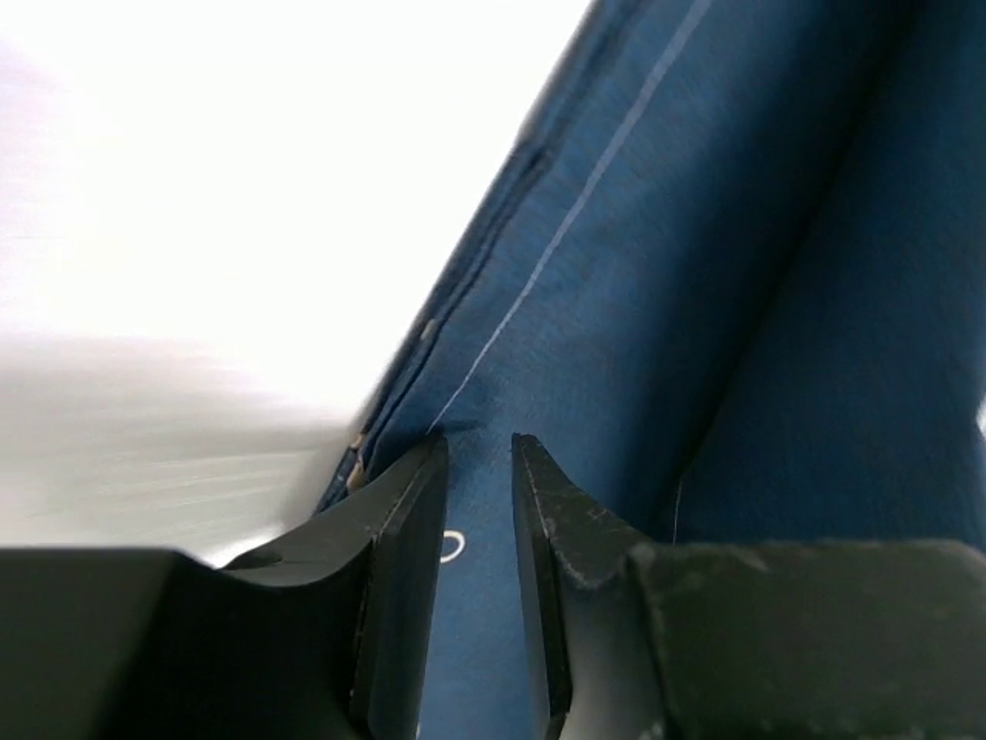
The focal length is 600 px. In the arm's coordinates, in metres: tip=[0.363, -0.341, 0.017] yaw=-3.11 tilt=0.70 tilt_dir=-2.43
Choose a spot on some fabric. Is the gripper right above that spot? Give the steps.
Fabric: pixel (710, 285)
Going straight down, the gripper lands at: (473, 444)
Offset right in the image ≈ 0.076 m
Offset up in the image ≈ 0.029 m
Image right, in the arm's axes = (cos(yaw), sin(yaw)) = (cos(-3.11), sin(-3.11)) = (-1.000, -0.032)
Image up, in the arm's axes = (-sin(yaw), cos(yaw)) = (0.032, -1.000)
Move = offset right × image right + offset up × image up = 0.076 × (-1.000, -0.032) + 0.029 × (0.032, -1.000) = (-0.075, -0.031) m
Target = tip + move = (0.363, -0.341) + (-0.075, -0.031) = (0.288, -0.372) m
Length of the move = √((-0.075)² + (-0.031)²) = 0.081 m
Lined up (within 0.02 m)? 0.081 ≥ 0.02, so no
